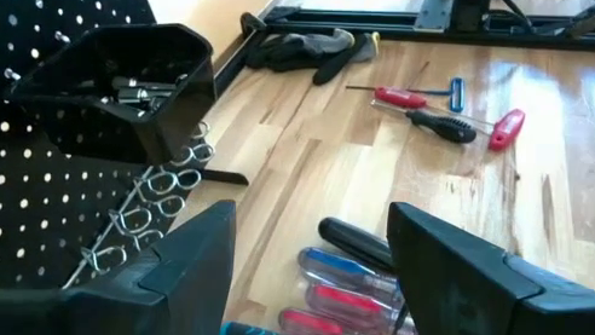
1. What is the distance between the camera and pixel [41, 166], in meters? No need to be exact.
Approximately 0.28 meters.
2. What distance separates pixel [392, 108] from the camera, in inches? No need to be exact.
Estimated at 23 inches.
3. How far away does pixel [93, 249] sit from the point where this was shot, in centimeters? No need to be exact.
Maybe 33 centimeters.
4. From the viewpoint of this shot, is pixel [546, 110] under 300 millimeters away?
no
